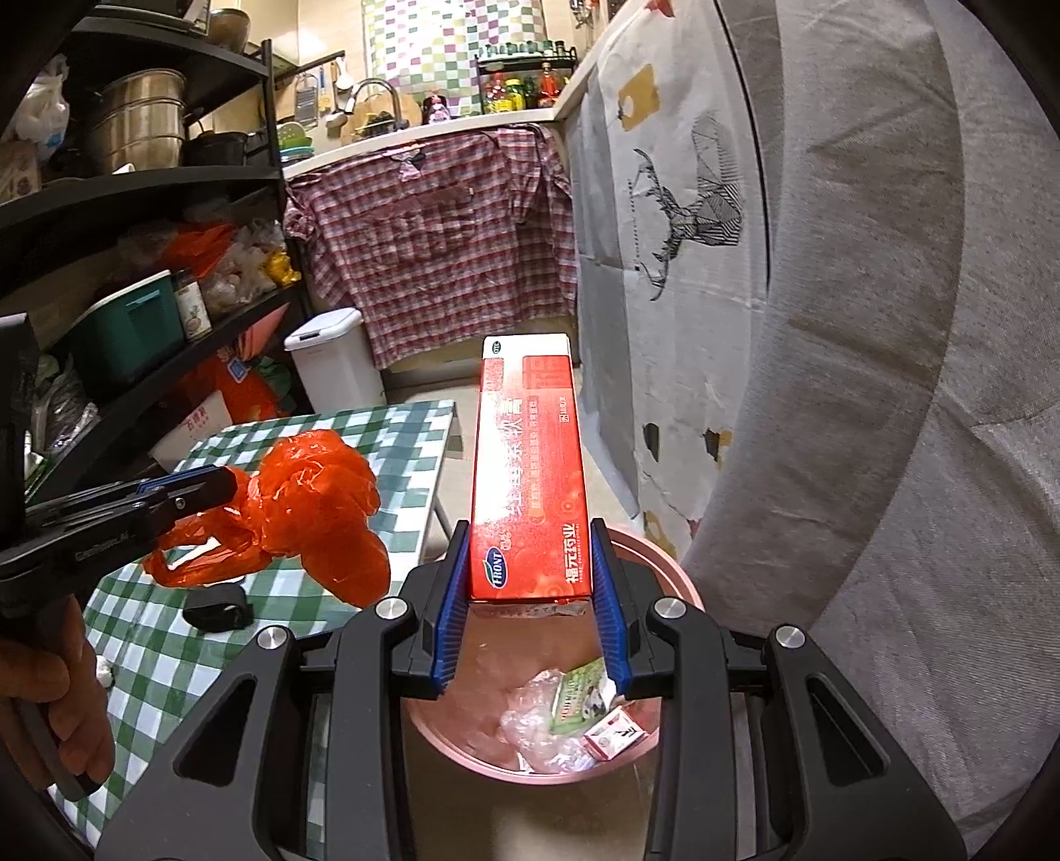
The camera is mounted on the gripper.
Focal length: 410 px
Determine the physical width of the long red carton at (528,506). Round it. Reply in plain English.
Answer:
I'd say 3 centimeters.
distance camera the white bin at (329,348)
Round it. Reply in plain English.
Answer:
Depth: 93 centimeters.
For the pink bin at (568,650) and the long red carton at (528,506), which is farther from the camera? Reply in plain English.
Answer:
That's the pink bin.
